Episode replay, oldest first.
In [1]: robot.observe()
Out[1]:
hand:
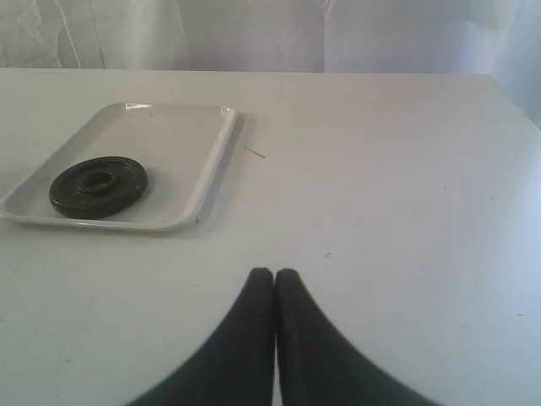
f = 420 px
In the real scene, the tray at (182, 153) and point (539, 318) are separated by 35.4 cm, point to point.
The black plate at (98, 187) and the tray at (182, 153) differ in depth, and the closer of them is the black plate.
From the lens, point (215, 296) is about 30.1 cm away.
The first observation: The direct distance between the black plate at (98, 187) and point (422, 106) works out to 41.1 cm.
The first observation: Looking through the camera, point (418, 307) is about 29.1 cm away.
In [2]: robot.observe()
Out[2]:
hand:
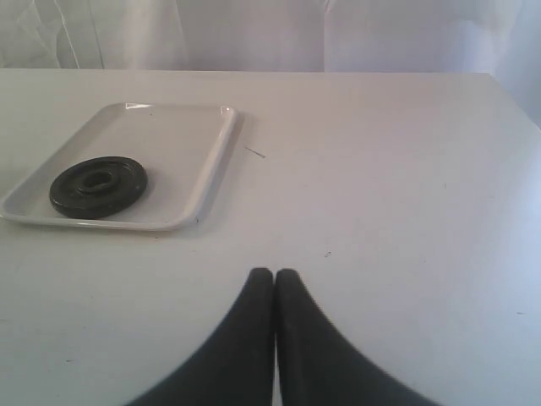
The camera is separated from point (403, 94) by 58.2 cm.
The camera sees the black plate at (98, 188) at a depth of 38.7 cm.
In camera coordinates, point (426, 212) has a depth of 37.2 cm.
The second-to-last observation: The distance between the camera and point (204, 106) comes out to 55.8 cm.
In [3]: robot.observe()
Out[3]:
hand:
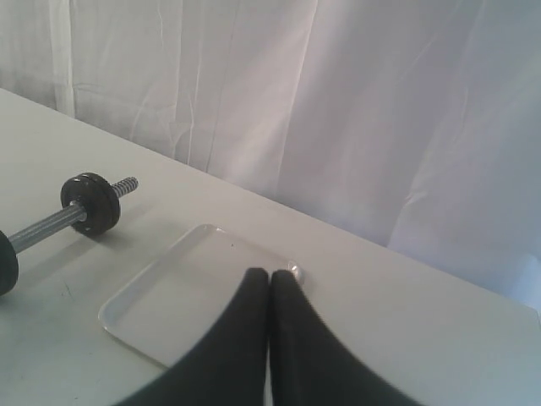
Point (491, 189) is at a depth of 63.7 cm.
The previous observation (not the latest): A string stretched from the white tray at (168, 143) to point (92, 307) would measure 22.9 cm.
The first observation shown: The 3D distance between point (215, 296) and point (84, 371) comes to 9.2 cm.
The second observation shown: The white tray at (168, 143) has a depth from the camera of 48.2 cm.
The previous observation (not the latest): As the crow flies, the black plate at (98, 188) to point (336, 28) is 42.2 cm.
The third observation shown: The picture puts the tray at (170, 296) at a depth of 55.1 cm.
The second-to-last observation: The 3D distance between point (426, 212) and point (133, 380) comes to 26.7 cm.
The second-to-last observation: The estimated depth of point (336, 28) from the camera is 62.3 cm.
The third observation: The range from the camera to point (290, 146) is 75.4 cm.
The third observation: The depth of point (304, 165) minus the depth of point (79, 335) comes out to 26.8 cm.
